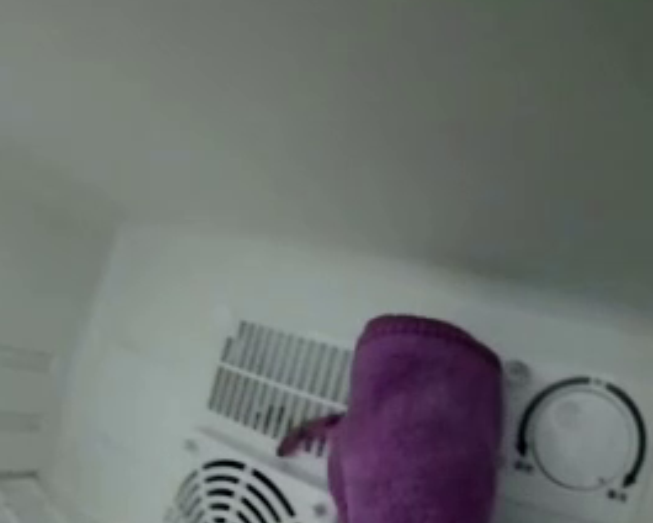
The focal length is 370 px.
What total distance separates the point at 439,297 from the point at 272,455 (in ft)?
0.327

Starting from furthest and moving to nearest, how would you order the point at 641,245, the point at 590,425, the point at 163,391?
the point at 163,391
the point at 590,425
the point at 641,245

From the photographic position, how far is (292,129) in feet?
0.315

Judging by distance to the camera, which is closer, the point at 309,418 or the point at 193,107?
the point at 193,107

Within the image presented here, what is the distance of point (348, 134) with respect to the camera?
0.089 metres

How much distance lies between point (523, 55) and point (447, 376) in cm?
8.0

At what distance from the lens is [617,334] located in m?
0.103

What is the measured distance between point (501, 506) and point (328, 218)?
123mm

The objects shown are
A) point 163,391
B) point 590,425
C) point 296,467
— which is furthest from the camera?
point 163,391

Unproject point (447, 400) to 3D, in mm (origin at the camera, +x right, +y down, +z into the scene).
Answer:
(32, 38, 93)

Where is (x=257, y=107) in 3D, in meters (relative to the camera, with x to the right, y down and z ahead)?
(-0.017, -0.037, 0.091)

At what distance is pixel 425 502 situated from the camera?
79 mm

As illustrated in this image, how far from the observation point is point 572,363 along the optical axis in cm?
10.8

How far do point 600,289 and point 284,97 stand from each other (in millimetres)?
106

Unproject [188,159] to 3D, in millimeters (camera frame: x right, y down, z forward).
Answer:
(-48, -36, 134)

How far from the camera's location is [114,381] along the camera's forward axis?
217mm

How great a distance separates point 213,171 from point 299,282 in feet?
0.204

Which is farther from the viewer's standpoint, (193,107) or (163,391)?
(163,391)

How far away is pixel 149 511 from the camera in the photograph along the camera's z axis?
0.174 metres

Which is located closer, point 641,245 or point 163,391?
point 641,245

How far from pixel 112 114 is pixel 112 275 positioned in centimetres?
16.3

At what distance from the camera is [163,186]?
0.551 feet

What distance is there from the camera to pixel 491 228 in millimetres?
99
